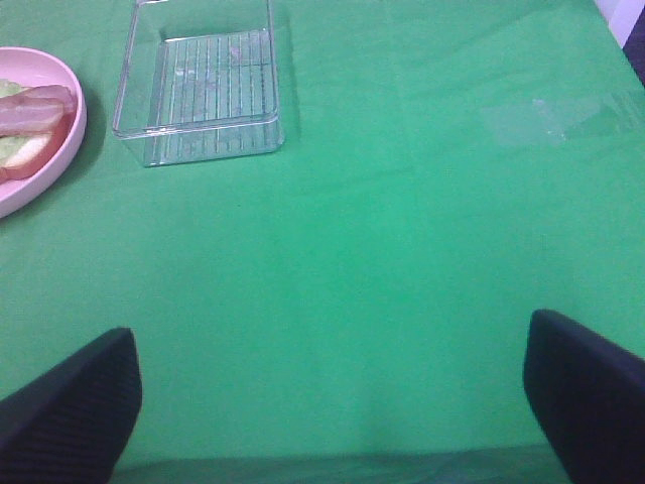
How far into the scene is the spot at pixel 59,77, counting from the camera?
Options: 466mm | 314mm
466mm
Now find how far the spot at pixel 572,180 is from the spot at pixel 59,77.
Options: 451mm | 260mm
451mm
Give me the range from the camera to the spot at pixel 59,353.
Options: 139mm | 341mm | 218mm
341mm
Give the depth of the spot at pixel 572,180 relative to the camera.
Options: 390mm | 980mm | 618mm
390mm
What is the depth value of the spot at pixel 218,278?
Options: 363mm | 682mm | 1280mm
363mm
